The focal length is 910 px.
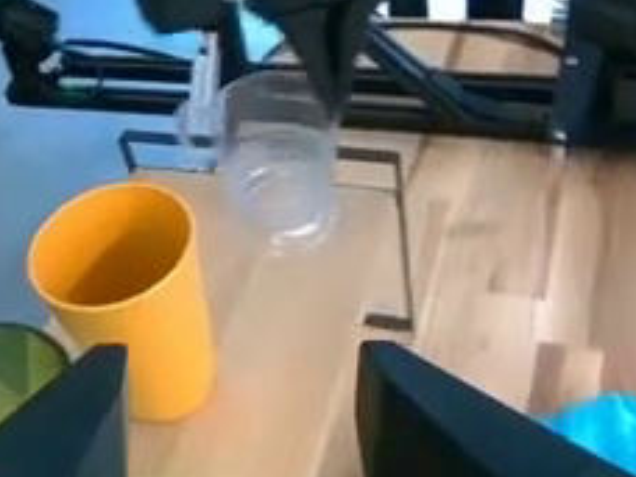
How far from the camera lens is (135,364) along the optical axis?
45.6cm

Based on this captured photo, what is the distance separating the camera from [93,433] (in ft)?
0.257

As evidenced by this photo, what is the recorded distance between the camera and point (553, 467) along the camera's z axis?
77mm

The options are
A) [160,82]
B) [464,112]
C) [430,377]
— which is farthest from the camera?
[160,82]

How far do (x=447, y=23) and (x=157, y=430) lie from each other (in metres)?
0.641

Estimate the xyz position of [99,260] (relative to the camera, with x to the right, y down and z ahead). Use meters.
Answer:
(-0.118, 0.012, 0.475)

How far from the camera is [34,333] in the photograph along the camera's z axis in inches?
14.11

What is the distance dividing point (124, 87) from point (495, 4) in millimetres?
465

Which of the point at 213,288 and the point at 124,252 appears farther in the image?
the point at 213,288

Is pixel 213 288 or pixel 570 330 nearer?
pixel 213 288

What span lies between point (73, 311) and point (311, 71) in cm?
17.9

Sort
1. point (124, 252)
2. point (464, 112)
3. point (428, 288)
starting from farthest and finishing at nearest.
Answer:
point (464, 112), point (428, 288), point (124, 252)

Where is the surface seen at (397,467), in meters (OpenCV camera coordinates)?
(0.008, 0.023, 0.094)

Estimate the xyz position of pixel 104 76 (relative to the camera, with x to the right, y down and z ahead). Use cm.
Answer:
(-23.7, -17.9, 98.1)

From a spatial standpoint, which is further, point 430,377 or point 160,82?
point 160,82

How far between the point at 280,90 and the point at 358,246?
117 mm

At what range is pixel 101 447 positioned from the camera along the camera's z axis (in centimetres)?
8.1

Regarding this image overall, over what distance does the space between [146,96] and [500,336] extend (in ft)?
1.463

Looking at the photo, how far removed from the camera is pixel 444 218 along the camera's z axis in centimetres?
81.0

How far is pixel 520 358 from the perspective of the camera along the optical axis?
0.702 metres

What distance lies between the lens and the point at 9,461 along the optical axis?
0.072m

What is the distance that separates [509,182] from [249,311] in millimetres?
349

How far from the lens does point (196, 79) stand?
0.865 m
